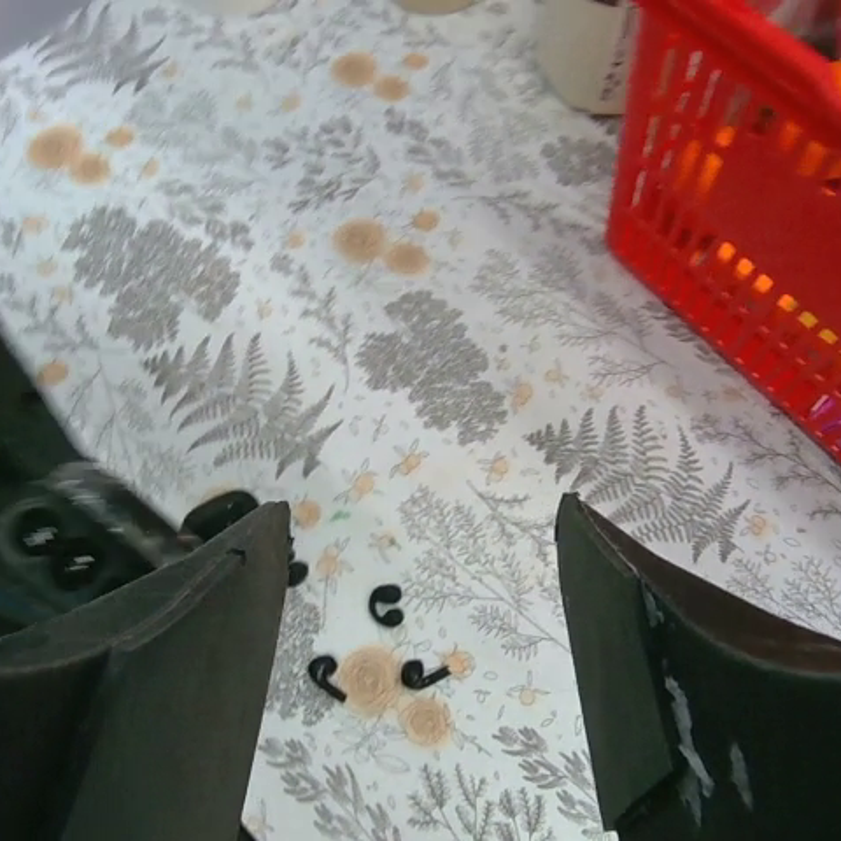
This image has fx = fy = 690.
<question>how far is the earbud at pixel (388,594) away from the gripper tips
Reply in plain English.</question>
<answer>From the fingertips, the distance to the earbud at pixel (388,594) comes to 30.4cm.</answer>
